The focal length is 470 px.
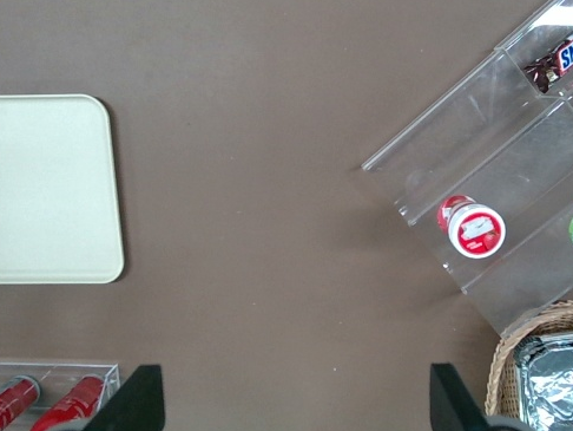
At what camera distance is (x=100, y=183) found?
635mm

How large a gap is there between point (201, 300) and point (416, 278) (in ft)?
0.97

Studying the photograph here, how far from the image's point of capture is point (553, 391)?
1.764 feet

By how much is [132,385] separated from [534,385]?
0.55m

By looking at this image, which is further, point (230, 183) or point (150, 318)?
point (150, 318)

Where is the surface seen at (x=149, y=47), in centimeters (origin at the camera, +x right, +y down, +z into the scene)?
(-16.7, -20.6, 59.1)

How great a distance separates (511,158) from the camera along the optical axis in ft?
1.86

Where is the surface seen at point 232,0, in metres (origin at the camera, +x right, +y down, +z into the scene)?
(-0.064, -0.257, 0.566)

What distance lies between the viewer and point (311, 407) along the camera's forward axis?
0.68 meters

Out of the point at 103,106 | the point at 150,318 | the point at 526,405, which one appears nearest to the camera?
the point at 526,405

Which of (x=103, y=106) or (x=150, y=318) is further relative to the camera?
(x=150, y=318)

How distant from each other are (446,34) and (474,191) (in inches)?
7.72

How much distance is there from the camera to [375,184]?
0.60m

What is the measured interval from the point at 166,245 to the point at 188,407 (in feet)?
0.81

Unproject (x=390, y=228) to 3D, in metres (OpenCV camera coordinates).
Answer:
(0.137, 0.017, 0.606)

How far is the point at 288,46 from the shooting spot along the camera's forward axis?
0.57 meters

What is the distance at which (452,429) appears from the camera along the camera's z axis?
0.11 metres

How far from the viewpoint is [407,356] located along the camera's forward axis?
2.116 ft

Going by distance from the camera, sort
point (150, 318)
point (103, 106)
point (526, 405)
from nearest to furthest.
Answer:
point (526, 405), point (103, 106), point (150, 318)

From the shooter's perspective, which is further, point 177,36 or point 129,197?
point 129,197

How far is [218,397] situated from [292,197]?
0.31 meters

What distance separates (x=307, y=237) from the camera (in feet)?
2.04

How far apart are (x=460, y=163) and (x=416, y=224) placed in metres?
0.10
